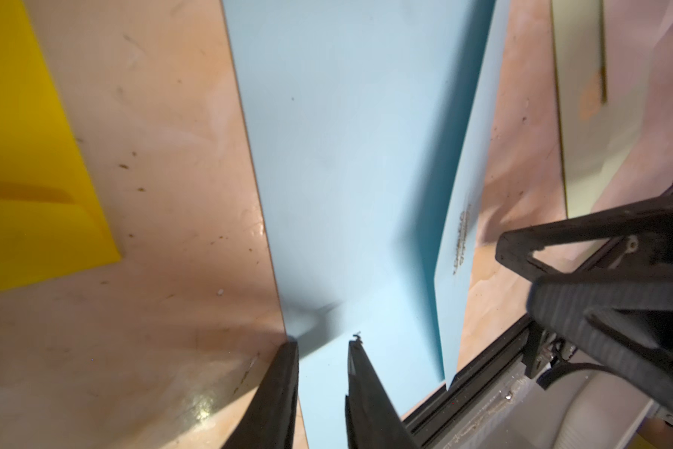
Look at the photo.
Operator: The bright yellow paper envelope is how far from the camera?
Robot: Approximately 51 millimeters.
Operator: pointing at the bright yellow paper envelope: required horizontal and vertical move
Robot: 58 millimeters to the left and 63 millimeters up to line up with the bright yellow paper envelope.
